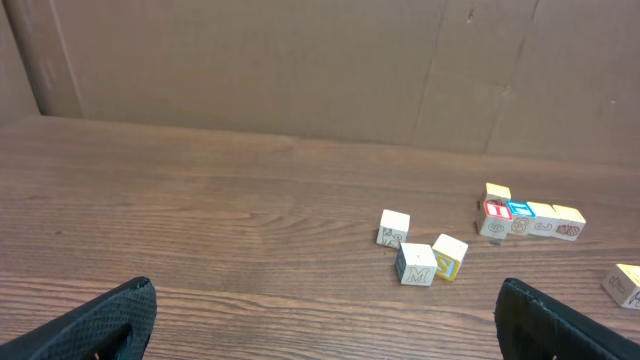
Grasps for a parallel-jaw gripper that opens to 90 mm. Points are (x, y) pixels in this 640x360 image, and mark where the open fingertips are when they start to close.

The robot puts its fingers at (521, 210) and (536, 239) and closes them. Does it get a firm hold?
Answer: Yes

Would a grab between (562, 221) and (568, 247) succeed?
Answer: No

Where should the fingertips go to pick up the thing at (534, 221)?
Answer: [[477, 197], [539, 234]]

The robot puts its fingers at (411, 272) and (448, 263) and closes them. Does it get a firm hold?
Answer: No

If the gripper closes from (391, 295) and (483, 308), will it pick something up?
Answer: No

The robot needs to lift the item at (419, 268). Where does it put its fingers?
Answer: [[389, 267], [468, 263]]

